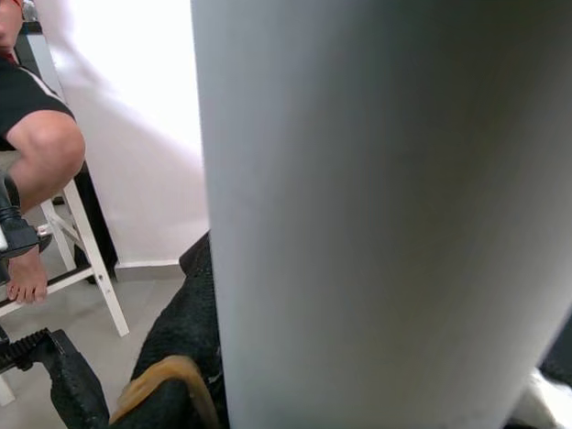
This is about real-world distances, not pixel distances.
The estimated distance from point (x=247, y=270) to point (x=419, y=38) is 1.3 inches.
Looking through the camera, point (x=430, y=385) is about 2.0 inches away.
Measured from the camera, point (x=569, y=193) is 1.4 inches away.
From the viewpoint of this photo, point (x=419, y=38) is 1.2 inches away.
